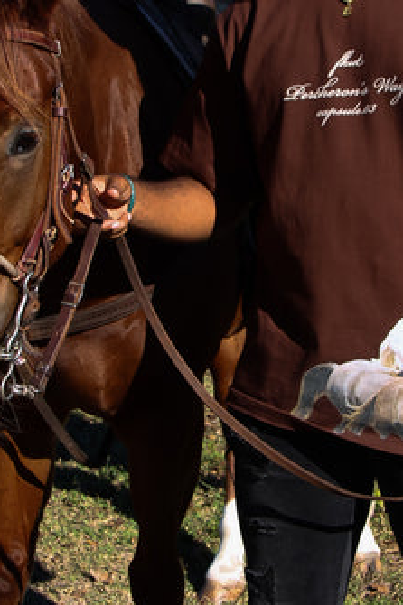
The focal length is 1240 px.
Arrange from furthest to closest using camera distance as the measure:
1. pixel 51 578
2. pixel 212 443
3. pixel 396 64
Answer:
pixel 212 443 → pixel 51 578 → pixel 396 64

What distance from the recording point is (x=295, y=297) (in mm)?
2587

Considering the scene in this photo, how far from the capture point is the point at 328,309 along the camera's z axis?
252 cm

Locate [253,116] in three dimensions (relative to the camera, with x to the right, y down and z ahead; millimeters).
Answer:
(112, -397, 2642)

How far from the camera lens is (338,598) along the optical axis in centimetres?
276

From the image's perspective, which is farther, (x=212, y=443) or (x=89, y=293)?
(x=212, y=443)

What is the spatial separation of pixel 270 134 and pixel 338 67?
22 centimetres

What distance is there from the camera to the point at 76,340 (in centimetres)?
307

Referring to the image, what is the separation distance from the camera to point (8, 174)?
8.26ft

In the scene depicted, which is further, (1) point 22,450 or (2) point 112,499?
(2) point 112,499

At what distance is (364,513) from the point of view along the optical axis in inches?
108

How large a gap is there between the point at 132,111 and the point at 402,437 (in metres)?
1.17

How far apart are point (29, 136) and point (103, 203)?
0.72ft

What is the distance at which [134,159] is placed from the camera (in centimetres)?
315

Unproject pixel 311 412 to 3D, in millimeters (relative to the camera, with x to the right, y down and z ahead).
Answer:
(226, 226, 2557)

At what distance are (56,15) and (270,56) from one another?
561mm

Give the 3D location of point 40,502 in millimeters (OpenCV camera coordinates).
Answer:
(-433, 540, 3375)

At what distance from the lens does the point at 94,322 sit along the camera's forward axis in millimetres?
3027

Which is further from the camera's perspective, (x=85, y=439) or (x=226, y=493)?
(x=85, y=439)

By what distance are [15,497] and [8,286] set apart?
95 cm

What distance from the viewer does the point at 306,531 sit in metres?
2.66

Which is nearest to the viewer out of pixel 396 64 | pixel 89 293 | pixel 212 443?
pixel 396 64

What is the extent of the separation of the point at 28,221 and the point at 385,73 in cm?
79
